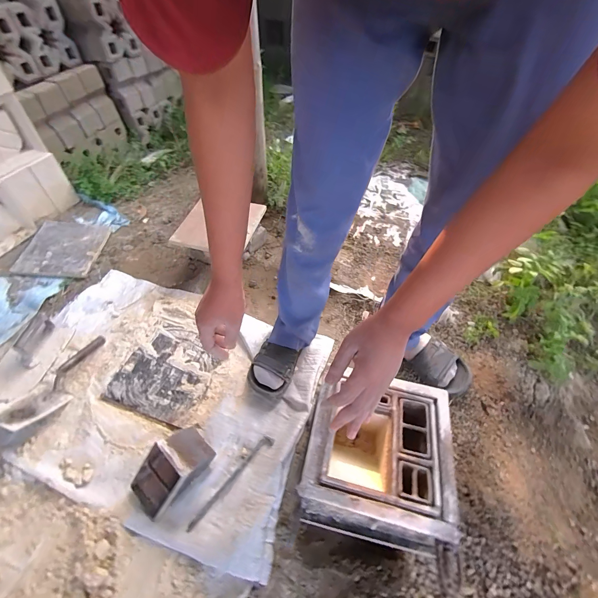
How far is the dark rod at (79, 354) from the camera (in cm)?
83.6
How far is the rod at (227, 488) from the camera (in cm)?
66.8
